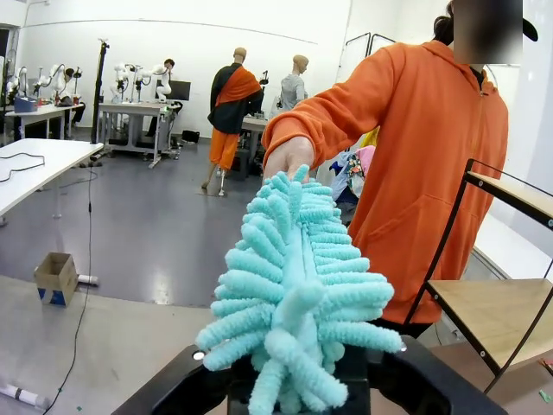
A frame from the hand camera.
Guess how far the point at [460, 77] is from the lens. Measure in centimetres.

about 56.1 cm

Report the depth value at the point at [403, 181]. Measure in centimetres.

about 61.6 cm

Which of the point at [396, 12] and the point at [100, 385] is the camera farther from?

the point at [396, 12]

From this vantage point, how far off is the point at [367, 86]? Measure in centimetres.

about 57.2 cm

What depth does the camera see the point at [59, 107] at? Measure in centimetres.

about 290.4 cm

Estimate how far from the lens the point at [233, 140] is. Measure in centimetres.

about 335.3 cm

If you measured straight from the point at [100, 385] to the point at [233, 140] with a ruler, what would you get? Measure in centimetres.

about 276.6 cm

